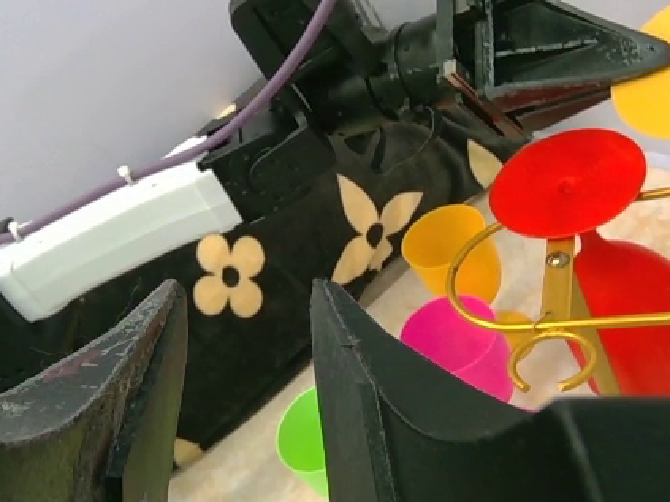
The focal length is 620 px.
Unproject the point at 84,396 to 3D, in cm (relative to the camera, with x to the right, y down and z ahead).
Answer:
(-3.2, 1.9, 7.8)

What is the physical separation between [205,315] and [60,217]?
33.9cm

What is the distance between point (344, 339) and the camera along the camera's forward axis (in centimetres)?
10.6

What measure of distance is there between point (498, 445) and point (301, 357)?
2.547 ft

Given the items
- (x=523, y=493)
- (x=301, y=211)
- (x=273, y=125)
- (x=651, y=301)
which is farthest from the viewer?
(x=301, y=211)

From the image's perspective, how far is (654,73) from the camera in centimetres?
29.4

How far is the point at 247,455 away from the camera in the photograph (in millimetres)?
757

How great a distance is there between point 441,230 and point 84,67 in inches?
20.20

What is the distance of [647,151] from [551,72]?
1.764 ft

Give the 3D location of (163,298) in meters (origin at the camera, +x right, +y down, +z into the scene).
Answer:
(-0.035, 0.010, 0.126)

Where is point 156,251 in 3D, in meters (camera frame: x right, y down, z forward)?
(-0.126, 0.000, 0.427)

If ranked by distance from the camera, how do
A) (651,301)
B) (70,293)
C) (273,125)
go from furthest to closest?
1. (70,293)
2. (273,125)
3. (651,301)

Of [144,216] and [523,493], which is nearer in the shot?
[523,493]

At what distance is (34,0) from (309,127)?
1.817 feet

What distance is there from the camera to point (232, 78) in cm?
90.3

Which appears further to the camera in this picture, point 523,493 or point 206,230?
point 206,230

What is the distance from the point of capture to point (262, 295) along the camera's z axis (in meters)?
0.766

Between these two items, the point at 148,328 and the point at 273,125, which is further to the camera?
the point at 273,125

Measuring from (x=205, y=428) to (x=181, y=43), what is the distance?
0.523 metres

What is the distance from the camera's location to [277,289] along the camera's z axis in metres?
0.771

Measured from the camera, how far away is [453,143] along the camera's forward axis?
85.1cm

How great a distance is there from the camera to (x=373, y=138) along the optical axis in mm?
419

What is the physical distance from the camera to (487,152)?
86.2 cm
